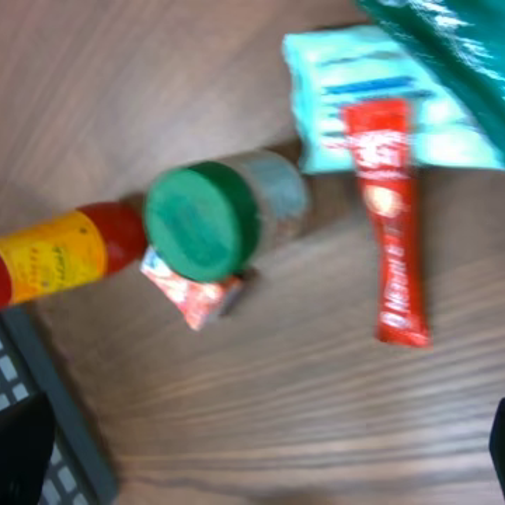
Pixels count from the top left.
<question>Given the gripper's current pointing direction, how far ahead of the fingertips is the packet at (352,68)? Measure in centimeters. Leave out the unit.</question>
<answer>17.6</answer>
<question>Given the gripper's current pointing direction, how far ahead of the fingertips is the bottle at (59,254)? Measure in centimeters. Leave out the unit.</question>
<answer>22.3</answer>
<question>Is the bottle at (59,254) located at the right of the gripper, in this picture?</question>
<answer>no</answer>
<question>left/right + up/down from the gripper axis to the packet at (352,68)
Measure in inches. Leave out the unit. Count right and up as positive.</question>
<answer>(+1.6, +2.4)</answer>
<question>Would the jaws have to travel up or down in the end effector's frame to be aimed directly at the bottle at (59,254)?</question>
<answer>down</answer>
